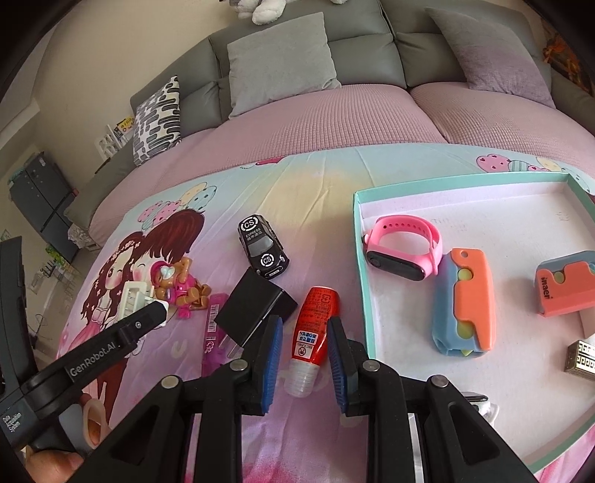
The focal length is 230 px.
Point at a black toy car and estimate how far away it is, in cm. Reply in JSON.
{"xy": [263, 249], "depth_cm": 19.3}
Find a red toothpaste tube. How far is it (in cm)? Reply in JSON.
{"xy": [308, 349], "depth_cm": 13.4}
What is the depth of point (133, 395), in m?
0.16
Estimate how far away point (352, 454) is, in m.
0.10
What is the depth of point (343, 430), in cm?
11.0
